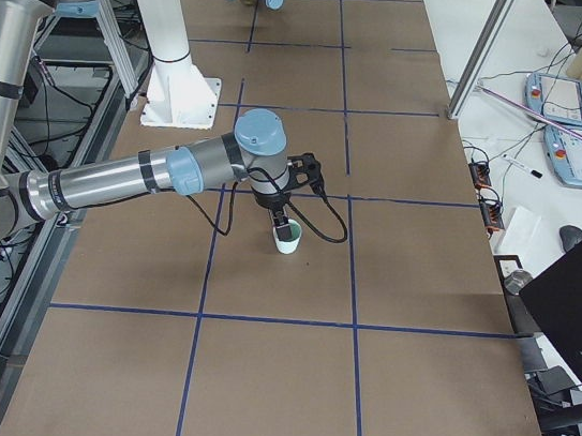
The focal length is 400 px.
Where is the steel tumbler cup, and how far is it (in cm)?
(516, 281), 108.8 cm
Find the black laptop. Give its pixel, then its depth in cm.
(576, 300), 82.5 cm
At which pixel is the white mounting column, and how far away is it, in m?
(176, 93), 1.360 m
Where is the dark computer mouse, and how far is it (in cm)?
(569, 235), 125.4 cm
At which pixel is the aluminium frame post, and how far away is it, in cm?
(495, 33), 114.8 cm
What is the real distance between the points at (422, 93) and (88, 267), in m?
1.314
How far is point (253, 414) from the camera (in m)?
0.895
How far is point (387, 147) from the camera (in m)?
1.365
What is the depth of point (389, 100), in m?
1.505
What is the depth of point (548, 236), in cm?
127.9
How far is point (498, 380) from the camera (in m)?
0.932
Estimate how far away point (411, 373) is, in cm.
94.3
